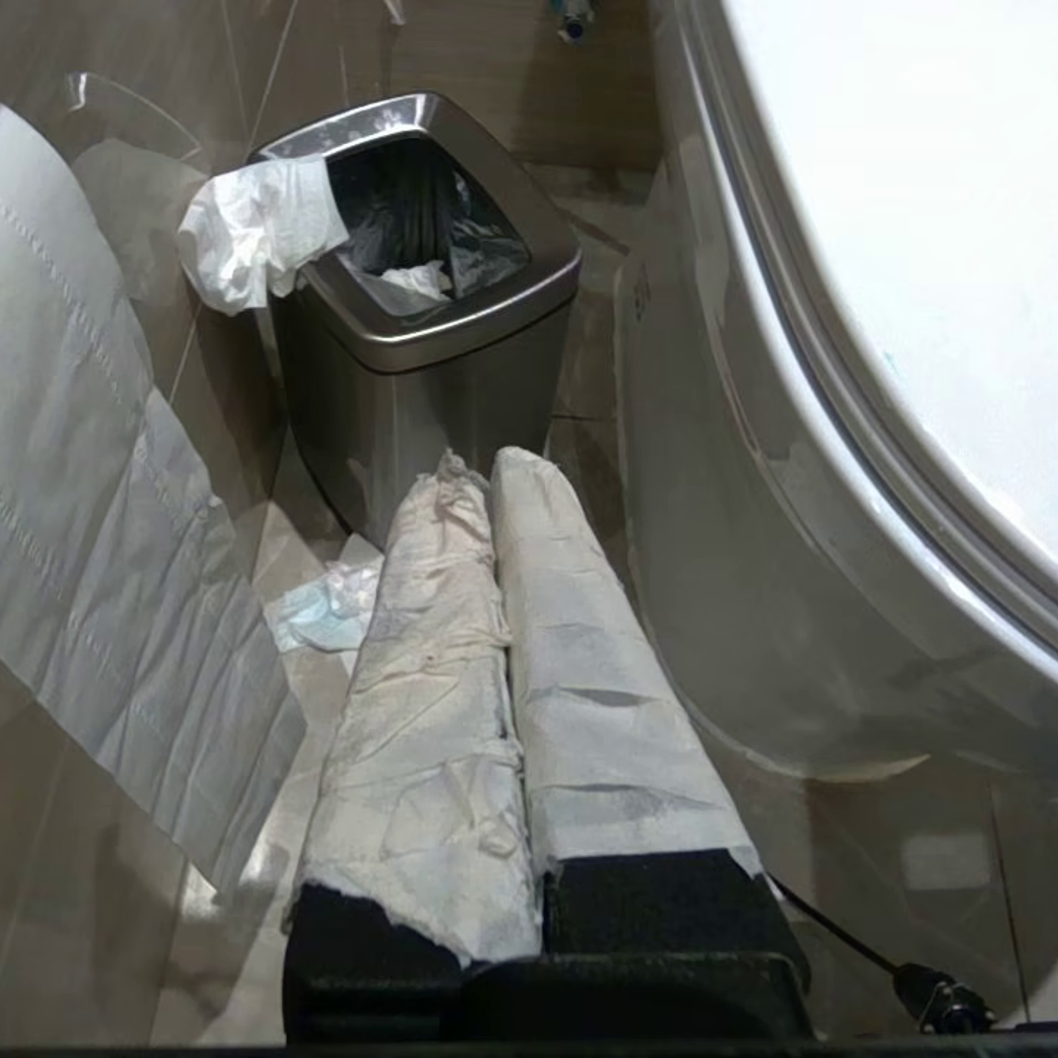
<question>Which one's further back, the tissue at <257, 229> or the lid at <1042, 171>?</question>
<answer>the tissue</answer>
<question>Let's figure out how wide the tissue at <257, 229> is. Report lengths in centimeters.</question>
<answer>about 10.3 centimeters</answer>
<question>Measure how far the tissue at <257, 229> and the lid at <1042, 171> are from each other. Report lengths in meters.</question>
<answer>about 0.430 meters</answer>
